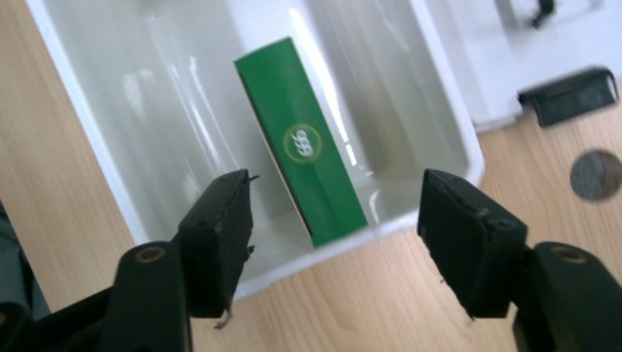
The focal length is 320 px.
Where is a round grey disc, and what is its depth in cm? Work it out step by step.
Location: (597, 175)
Opposite edges: (595, 148), (595, 201)
Size in the image = 201 - 148 = 53 px
Actual size: about 4.8 cm
Depth = focal length * actual size / size in the image = 320 * 4.8 / 53 = 29.0 cm
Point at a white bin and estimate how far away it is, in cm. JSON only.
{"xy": [176, 110], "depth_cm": 27.7}
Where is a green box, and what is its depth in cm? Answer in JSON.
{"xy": [304, 140], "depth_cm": 13.9}
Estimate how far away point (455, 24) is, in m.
0.253
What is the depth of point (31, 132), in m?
0.282
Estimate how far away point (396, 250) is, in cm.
29.0
